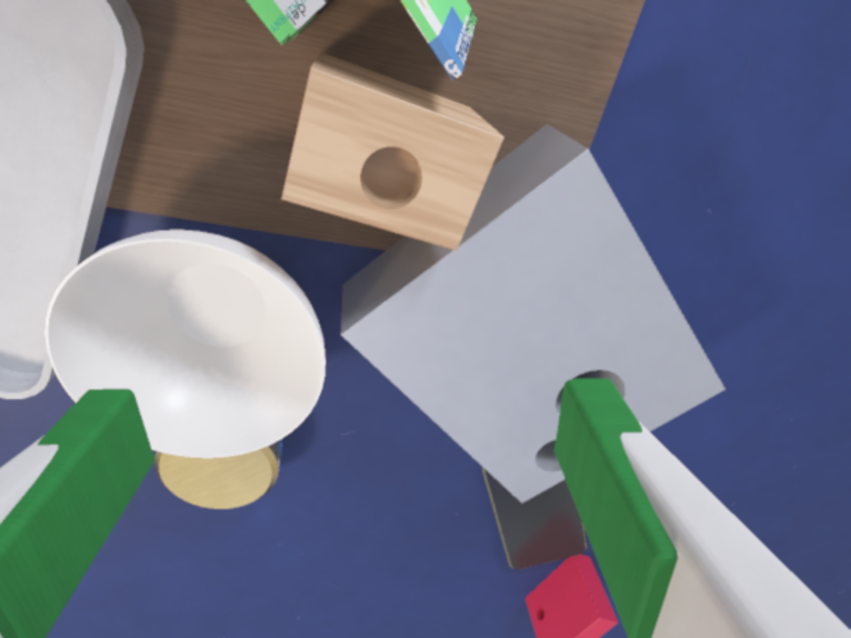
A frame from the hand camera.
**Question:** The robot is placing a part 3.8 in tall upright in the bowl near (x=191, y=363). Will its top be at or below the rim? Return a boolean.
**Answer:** false

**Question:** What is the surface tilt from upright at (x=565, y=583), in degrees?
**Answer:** 0 deg

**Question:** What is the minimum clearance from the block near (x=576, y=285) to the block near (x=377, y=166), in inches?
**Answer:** 0.2 in

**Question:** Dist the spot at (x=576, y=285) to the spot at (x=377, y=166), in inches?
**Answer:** 4.8 in

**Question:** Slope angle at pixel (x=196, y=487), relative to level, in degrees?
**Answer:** 0 deg

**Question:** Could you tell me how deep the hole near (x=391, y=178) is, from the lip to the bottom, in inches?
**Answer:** 0.7 in

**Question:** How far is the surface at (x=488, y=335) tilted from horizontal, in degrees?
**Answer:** 0 deg

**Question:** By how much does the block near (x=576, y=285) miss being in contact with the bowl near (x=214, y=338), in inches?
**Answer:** 0.4 in

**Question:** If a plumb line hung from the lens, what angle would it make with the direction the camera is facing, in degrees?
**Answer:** 32 deg

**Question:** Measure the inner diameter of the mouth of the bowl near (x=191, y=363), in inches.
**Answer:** 5.5 in

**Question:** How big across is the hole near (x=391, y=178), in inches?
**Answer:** 1.1 in

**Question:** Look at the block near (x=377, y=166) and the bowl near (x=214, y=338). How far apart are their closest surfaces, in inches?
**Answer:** 1.5 in

